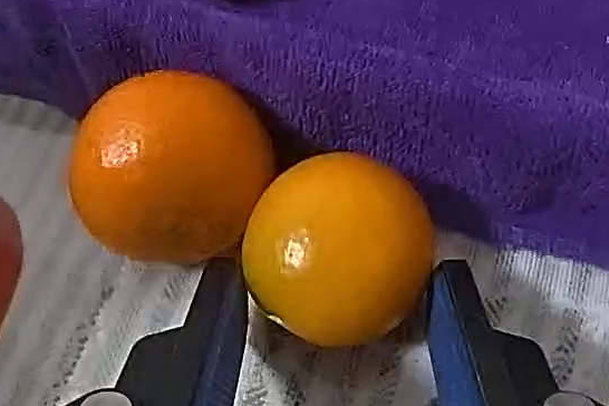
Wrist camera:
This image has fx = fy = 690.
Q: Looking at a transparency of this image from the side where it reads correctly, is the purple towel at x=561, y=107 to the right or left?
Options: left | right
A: right
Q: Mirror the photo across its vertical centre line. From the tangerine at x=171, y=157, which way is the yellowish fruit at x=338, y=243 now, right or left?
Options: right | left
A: left
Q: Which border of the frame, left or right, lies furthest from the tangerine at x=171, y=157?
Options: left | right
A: right
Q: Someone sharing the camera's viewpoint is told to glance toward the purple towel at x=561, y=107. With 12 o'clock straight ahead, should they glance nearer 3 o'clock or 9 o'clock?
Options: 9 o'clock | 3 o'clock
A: 3 o'clock
